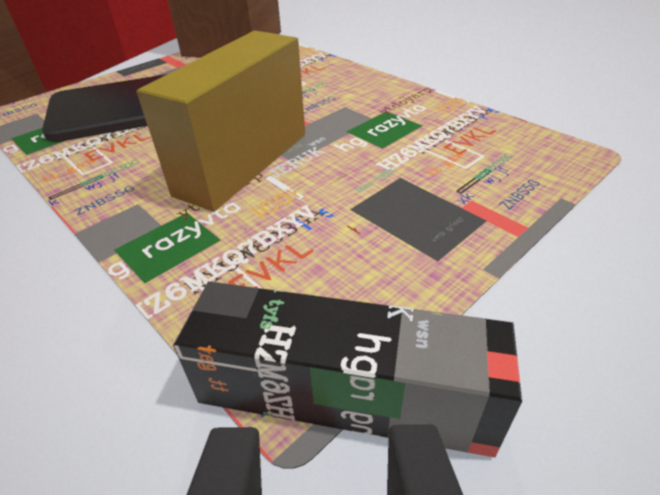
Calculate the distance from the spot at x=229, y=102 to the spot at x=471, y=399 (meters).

0.174 m

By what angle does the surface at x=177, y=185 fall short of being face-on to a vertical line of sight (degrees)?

90°

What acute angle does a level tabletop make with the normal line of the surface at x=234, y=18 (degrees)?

0°

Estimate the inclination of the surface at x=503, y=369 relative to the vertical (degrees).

90°

